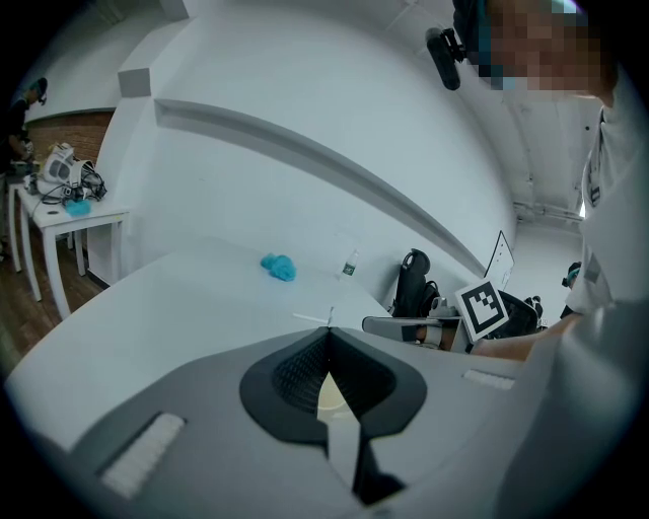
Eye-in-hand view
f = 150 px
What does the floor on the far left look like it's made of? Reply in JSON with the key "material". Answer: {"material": "wood"}
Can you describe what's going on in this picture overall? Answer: This is a wide fisheye view of a bright white room, with a gripper's dark jaws reaching over a mostly bare white surface. A person in a light top with a blurred-out face leans in at the right, near a square black-and-white marker. In the background on the left, someone in dark clothes stands by another table piled with equipment and cables.
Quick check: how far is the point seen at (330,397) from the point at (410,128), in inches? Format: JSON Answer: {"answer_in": 61.4}
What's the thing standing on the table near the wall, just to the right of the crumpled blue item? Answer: A clear plastic bottle
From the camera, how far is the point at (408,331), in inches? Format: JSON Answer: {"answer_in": 6.7}
